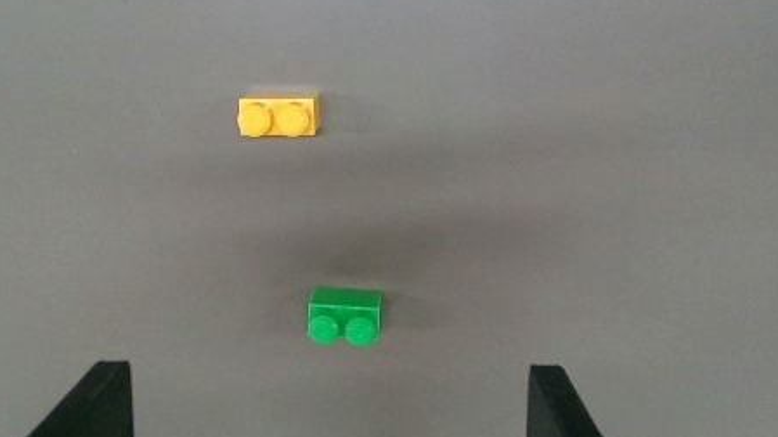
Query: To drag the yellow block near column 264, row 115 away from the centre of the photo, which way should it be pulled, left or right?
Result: left
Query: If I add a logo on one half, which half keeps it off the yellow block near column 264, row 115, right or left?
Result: right
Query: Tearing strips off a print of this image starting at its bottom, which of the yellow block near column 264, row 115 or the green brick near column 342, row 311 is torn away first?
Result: the green brick
